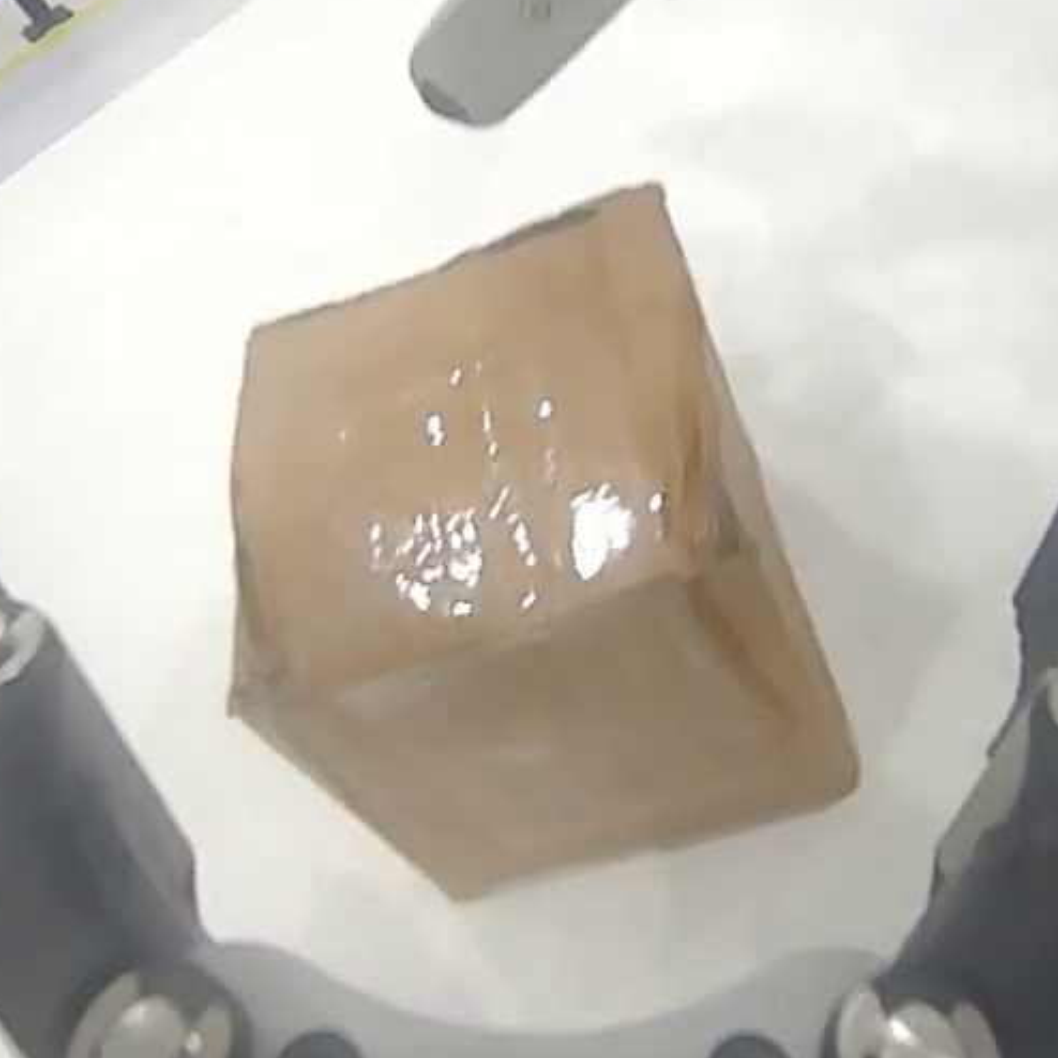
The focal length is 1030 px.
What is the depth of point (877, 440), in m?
0.223
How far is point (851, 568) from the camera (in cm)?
20.5
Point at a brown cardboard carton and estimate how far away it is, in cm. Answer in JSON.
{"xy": [523, 615], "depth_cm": 13.0}
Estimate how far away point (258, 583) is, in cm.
13.9
